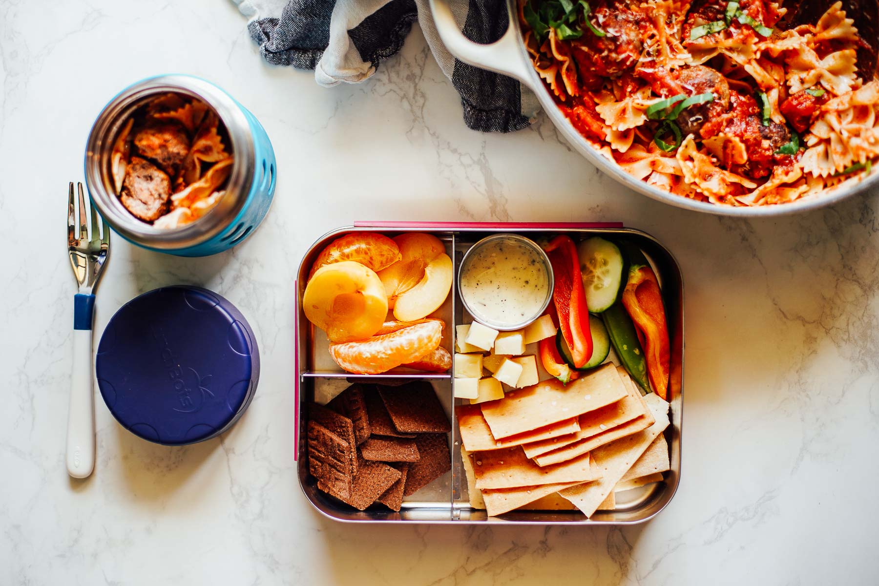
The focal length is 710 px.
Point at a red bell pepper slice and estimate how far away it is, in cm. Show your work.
Pixel: (571, 298)
Opposite edges: (558, 236), (583, 365)
Size in pixels = √((583 - 558)² + (365 - 236)²) = 131 px
Real size ≈ 6.8 cm
Distance from the camera = focal length · real size / size in pixels = 710 · 6.8 / 131 = 36.9 cm
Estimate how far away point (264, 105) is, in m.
0.395
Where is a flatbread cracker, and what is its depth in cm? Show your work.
Pixel: (552, 402)
Opposite edges: (485, 420), (622, 381)
Size in pixels = √((622 - 485)² + (420 - 381)²) = 142 px
Real size ≈ 7.6 cm
Distance from the camera = focal length · real size / size in pixels = 710 · 7.6 / 142 = 38.0 cm
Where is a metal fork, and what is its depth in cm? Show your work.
Pixel: (83, 318)
Opposite edges: (80, 183), (80, 476)
Size in pixels = 476 - 183 = 293 px
Real size ≈ 16.4 cm
Distance from the camera = focal length · real size / size in pixels = 710 · 16.4 / 293 = 39.7 cm
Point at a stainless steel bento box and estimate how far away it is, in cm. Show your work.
Pixel: (452, 311)
Opposite edges: (297, 401), (682, 369)
Size in pixels = √((682 - 297)² + (401 - 369)²) = 386 px
Real size ≈ 20.9 cm
Distance from the camera = focal length · real size / size in pixels = 710 · 20.9 / 386 = 38.4 cm
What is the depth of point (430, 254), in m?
0.375
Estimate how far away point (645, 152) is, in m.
0.343
